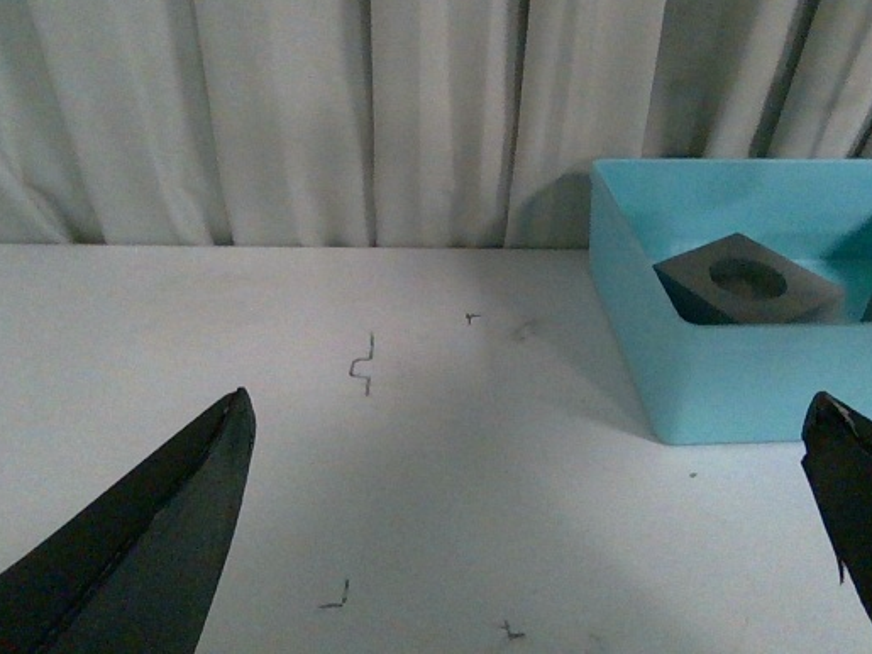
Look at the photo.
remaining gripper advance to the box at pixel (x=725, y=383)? The box at pixel (x=725, y=383): 23.1 centimetres.
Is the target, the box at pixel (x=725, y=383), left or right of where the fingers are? Looks like right.
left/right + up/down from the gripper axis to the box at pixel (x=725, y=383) Shift 15.3 centimetres to the right and 19.6 centimetres down.
